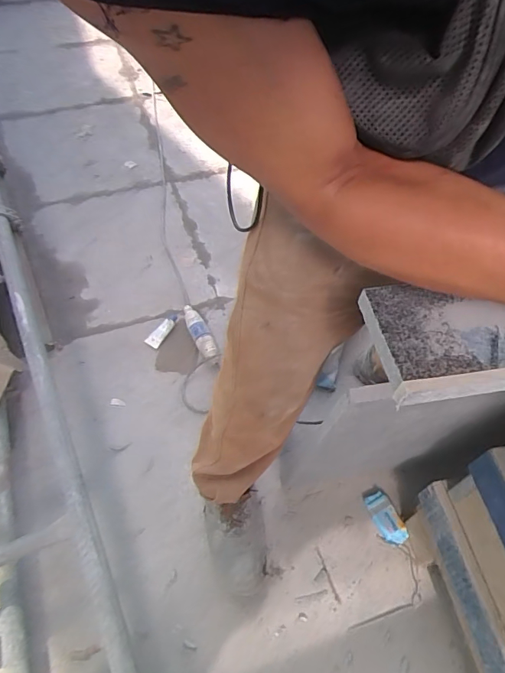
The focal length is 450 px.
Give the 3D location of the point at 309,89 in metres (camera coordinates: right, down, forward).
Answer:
(0.031, -0.134, 0.243)

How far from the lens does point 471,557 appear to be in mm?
723

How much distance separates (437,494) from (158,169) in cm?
131.2

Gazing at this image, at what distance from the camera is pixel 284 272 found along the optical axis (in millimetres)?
487

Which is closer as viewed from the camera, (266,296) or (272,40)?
(272,40)

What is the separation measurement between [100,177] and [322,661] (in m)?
1.448

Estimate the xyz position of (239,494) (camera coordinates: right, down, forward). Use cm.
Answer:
(-2.4, 28.6, 80.8)

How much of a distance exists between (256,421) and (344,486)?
463 mm

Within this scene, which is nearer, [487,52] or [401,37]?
[487,52]

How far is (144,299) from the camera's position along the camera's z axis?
49.49 inches

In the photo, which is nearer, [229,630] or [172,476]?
[229,630]

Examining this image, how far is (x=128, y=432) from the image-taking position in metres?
1.050

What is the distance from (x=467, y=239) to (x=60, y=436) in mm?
864

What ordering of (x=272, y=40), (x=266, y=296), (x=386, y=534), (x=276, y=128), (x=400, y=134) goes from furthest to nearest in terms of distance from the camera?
(x=386, y=534), (x=266, y=296), (x=400, y=134), (x=276, y=128), (x=272, y=40)

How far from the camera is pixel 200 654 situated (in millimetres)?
837

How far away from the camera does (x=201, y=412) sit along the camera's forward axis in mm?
1111

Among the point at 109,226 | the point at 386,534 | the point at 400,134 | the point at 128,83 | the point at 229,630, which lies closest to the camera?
the point at 400,134

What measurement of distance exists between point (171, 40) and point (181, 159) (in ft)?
4.784

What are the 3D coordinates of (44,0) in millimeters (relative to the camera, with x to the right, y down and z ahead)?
(-924, -1496, 1988)

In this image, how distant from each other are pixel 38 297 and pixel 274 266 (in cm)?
78.2

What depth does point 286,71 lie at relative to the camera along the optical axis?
232 mm

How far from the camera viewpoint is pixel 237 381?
0.645 meters

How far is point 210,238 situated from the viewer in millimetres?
1399
